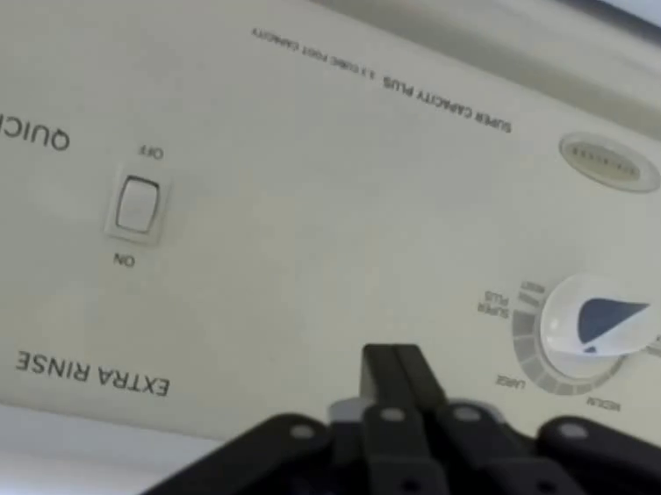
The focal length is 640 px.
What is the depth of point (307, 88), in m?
0.20
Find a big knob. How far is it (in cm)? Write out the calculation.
Position in the image: (600, 326)
Opposite edges: (566, 279), (618, 360)
Size in pixels = sqrt((618 - 566)**2 + (360 - 279)**2) = 96 px
Actual size ~ 3.4 cm
Distance = focal length * actual size / size in pixels = 640 * 3.4 / 96 = 22.7 cm
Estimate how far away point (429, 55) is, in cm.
22.0
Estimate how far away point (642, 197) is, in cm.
24.6
